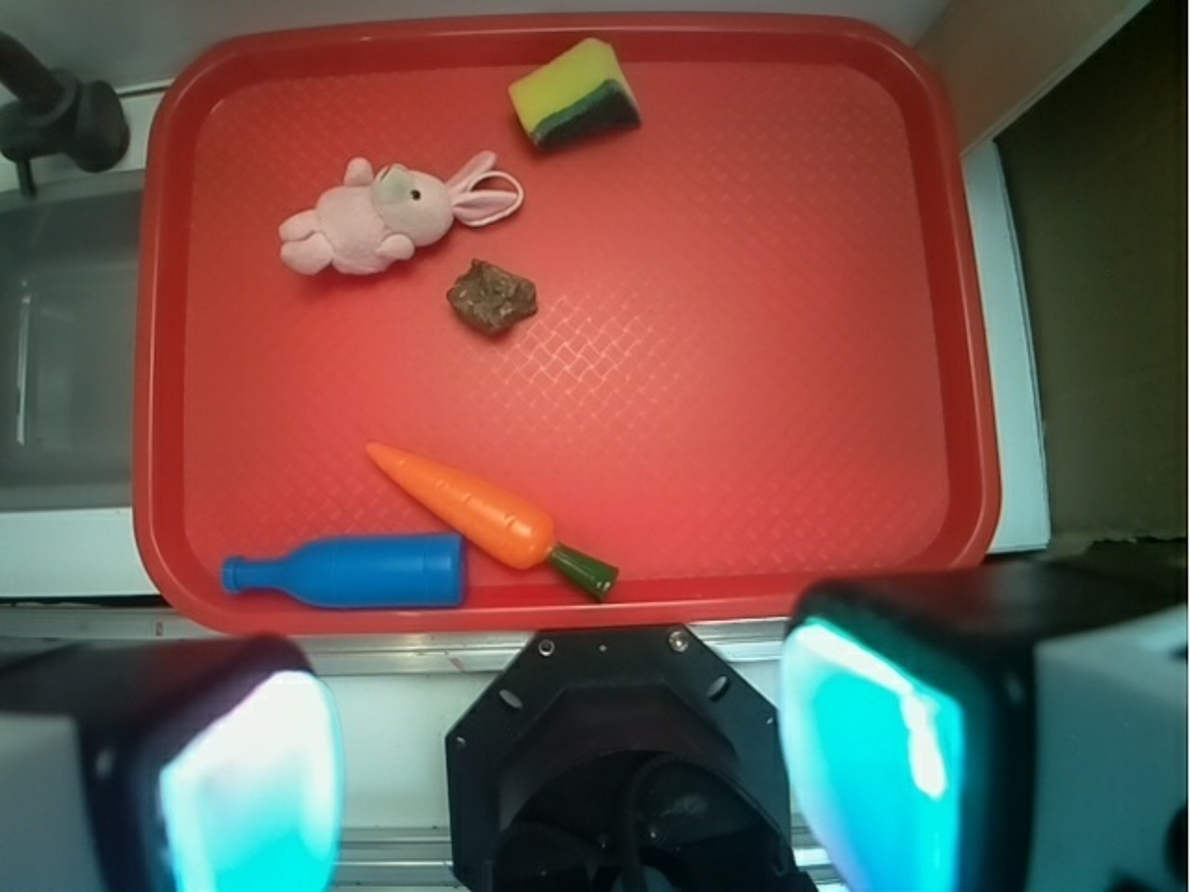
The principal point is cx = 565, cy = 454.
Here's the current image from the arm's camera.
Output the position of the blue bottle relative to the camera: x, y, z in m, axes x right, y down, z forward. (-0.090, 0.048, 0.250)
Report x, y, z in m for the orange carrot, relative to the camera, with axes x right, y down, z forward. (-0.024, 0.029, 0.257)
